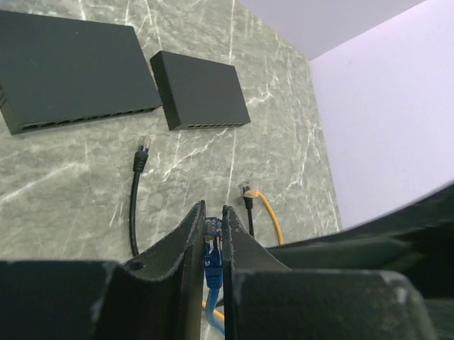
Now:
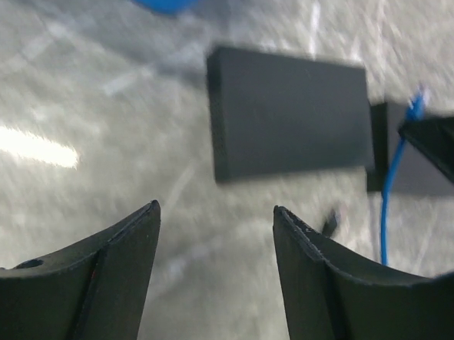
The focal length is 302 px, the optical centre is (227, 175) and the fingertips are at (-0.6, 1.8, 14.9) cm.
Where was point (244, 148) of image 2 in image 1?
[28, 98]
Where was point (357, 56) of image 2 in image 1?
[128, 21]
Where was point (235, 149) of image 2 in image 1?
[18, 99]
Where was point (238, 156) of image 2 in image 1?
[23, 105]
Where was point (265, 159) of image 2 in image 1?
[53, 105]
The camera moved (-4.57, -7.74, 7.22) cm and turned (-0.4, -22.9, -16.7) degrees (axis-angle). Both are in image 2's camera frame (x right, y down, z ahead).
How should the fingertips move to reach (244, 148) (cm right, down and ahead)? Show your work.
In image 1: (28, 98)
Lens distortion: small
With the camera's turn undone = (28, 98) rotated by (0.4, 22.9, 16.7) degrees = (195, 76)
Shift in y = 76 - 148 = -72 px
Pixels from centre = 76 - 175 = -99 px
Depth = (focal length * move down - pixels from centre * move ahead) / shift = (302 * (-7.74) - (-99) * 7.22) / (-72) = (-2337.48 - (-714.78)) / (-72) = -1622.7 / (-72) = 22.5 cm
Right of the camera = (x - centre x) * depth / focal length = (244 - 227) * 22.5 / 302 = 1.3 cm
Down from the camera = (y - centre y) * depth / focal length = (148 - 175) * 22.5 / 302 = -2.0 cm
From the fingertips = (right, down, depth) - fingertips = (1.3, -2.0, 22.5) - (-0.6, 1.8, 14.9) = (1.9, -3.8, 7.6) cm
Between the fingers? no
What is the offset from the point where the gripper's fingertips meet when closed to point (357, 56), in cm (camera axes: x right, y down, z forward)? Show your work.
In image 1: (128, 21)
Lens distortion: small
With the camera's turn undone = (128, 21) rotated by (0.4, 22.9, 16.7) degrees = (298, 17)
Shift in x = 298 - 357 = -59 px
Pixels from centre = 298 - 227 = 71 px
Depth = (focal length * move right - pixels from centre * move ahead) / shift = (302 * (-4.57) - 71 * 7.22) / (-59) = (-1380.14 - 512.62) / (-59) = -1892.76 / (-59) = 32.1 cm
Right of the camera ~ 13.9 cm
Down from the camera ~ -12.8 cm
From the fingertips = (right, down, depth) - fingertips = (13.9, -12.8, 32.1) - (-0.6, 1.8, 14.9) = (14.5, -14.6, 17.2) cm
Between the fingers? no
